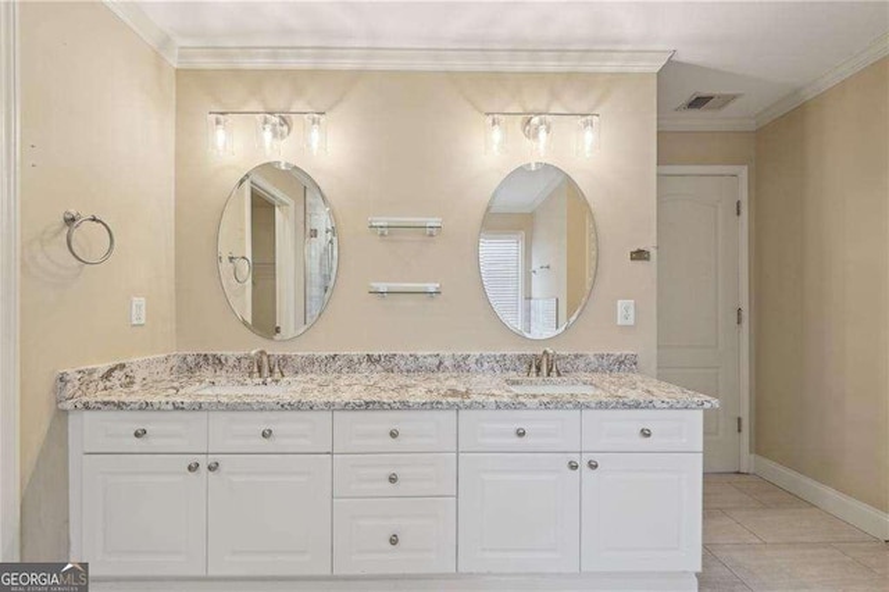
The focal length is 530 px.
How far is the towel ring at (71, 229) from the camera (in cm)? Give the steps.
Edges: (91, 214), (91, 265)
True size ≈ 18.1 cm
Size in pixels = 265 - 214 = 51 px
Distance from the camera = focal length × true size / size in pixels = 530 × 18.1 / 51 = 188.1 cm
